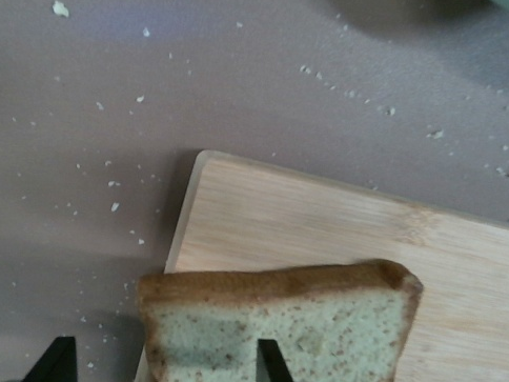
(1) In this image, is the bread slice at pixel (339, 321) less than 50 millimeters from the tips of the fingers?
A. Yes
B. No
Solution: B.
